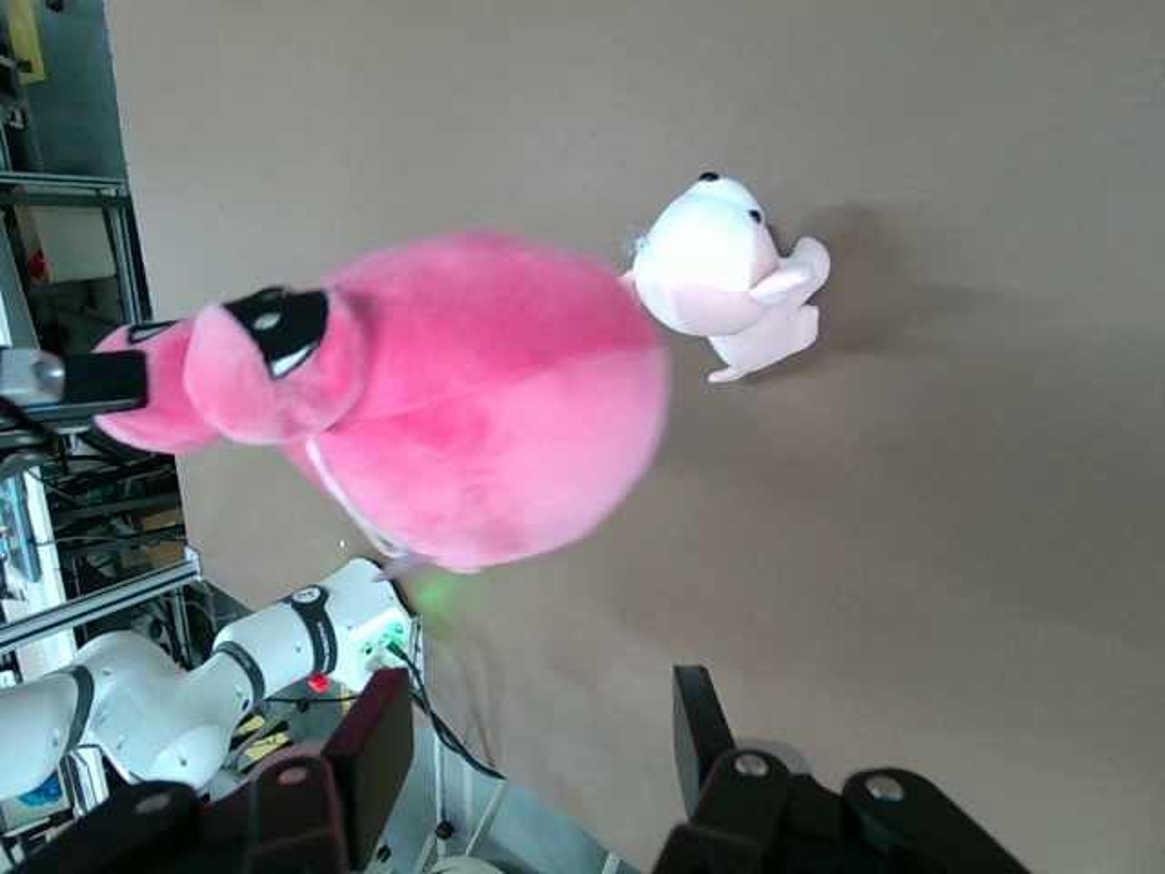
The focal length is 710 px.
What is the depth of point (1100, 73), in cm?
46.1
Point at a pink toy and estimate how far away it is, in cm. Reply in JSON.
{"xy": [466, 386], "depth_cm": 32.8}
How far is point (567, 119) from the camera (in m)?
0.711
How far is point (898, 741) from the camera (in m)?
0.651
